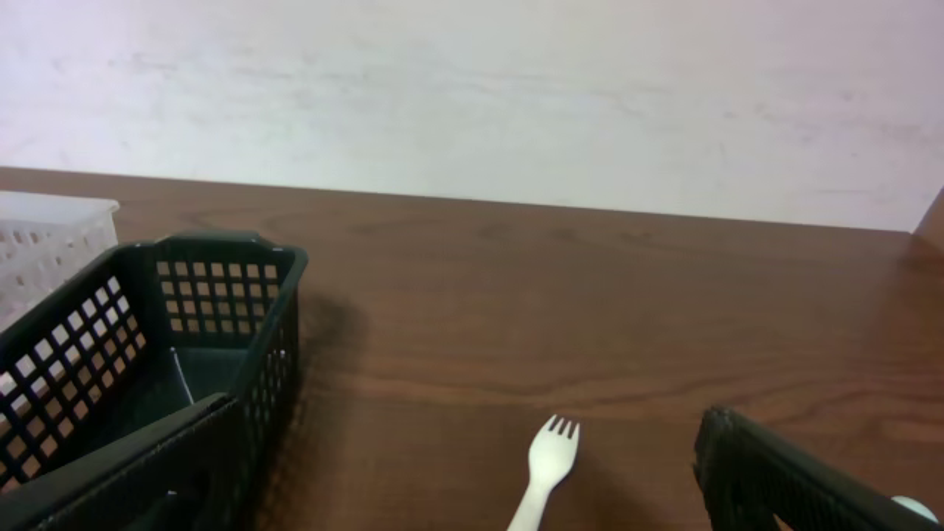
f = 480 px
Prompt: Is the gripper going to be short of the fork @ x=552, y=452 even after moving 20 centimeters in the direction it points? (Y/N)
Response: N

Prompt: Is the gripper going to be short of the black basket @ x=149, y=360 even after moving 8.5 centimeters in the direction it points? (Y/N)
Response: Y

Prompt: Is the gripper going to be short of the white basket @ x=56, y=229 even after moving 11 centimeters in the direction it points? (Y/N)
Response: Y

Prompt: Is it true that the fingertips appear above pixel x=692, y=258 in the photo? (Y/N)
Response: N.

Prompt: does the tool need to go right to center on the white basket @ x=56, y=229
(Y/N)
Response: N

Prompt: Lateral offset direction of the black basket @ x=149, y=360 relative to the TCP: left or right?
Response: Left, that's it.

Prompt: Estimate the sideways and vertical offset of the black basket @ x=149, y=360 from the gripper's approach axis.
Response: Go 22.2 centimeters to the left and 12.7 centimeters down.

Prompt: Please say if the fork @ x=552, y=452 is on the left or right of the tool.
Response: Going by the photo, right.

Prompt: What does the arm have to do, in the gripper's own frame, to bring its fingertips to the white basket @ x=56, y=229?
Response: The TCP reaches the white basket @ x=56, y=229 after a tool-frame translation of 31.5 centimeters to the left, 5.5 centimeters down and 26.6 centimeters forward.

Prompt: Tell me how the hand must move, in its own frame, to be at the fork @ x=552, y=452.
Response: Using the gripper's own axes, the move from the fingertips to the fork @ x=552, y=452 is 5.0 centimeters to the right, 15.2 centimeters down and 14.4 centimeters forward.

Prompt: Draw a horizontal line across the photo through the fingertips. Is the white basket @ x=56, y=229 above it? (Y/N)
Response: Y.

